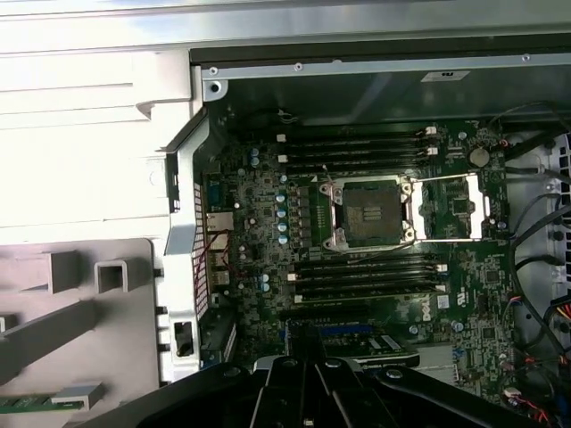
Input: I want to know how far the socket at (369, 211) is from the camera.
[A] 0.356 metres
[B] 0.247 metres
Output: A
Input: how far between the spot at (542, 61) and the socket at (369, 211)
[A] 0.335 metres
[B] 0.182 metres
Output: B
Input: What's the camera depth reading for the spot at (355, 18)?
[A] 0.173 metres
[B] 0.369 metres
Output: B
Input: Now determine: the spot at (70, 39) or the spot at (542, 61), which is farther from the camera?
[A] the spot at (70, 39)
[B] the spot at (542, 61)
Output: A
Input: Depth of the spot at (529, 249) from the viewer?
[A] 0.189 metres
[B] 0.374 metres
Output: B
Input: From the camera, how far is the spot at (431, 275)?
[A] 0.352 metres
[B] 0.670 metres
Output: A
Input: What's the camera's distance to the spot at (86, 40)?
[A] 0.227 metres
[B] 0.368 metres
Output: B
